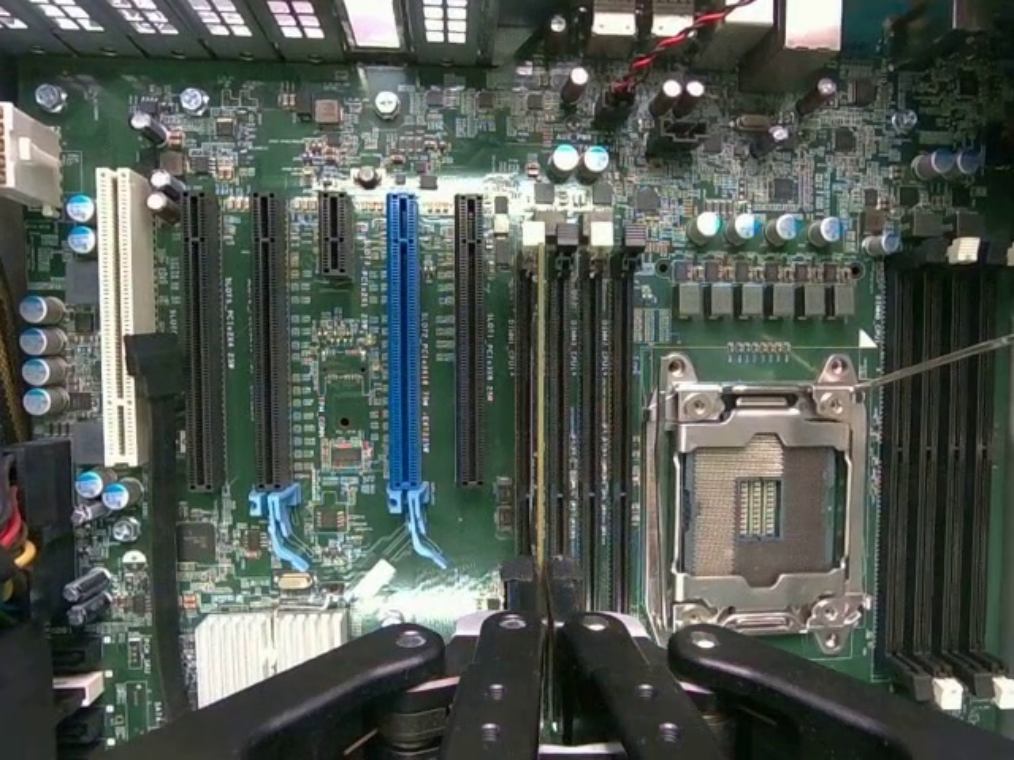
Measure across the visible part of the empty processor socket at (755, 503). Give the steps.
Physical span ≈ 7.1 cm
Endpoints: (648, 502), (856, 504)
Span in the image = √((856 − 648)² + (504 − 502)²) = 208 px
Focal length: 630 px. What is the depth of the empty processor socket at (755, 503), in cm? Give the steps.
Depth = focal length × physical span ÷ span in the image = 630 × 7.1 ÷ 208 = 21.5 cm
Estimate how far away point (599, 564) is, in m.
0.204
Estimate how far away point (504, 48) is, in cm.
19.6
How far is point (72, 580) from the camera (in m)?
0.192
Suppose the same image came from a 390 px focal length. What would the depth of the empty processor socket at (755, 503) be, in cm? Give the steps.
Depth = focal length × physical span ÷ span in the image = 390 × 7.1 ÷ 208 = 13.3 cm
